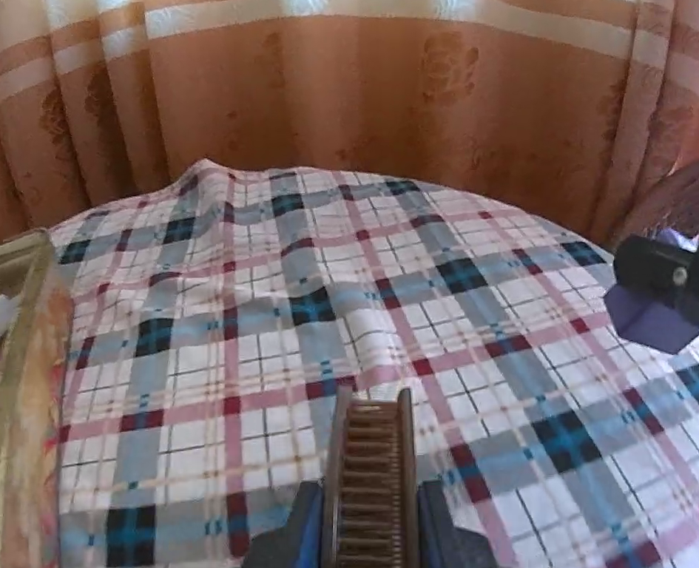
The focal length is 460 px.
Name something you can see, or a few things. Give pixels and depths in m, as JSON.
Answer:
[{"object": "gold metal tray", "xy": [12, 438], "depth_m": 0.117}, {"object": "brown plastic comb", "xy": [375, 557], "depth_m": 0.089}, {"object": "plaid tablecloth", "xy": [308, 335], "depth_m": 0.207}]

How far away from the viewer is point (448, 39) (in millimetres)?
381

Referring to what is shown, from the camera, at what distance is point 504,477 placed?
140mm

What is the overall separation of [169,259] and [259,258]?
0.063 m

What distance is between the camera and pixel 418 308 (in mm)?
219

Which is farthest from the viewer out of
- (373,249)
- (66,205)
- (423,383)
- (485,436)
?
(66,205)

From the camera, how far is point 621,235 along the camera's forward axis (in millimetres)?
376

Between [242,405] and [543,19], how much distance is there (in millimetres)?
495

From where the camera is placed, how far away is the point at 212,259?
0.862 ft

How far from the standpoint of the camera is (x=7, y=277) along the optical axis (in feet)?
0.735

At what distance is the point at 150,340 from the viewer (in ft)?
0.689

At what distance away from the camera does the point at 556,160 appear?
1.517ft

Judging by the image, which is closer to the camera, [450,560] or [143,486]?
[450,560]

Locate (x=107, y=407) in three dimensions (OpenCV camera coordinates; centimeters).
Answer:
(-10.8, 5.0, 17.5)

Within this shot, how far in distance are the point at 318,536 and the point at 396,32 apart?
478mm

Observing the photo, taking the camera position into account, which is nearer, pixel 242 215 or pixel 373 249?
pixel 373 249

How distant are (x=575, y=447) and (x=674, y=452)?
44 mm

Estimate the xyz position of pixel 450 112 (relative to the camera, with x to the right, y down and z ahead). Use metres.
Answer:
(0.096, -0.174, 0.421)
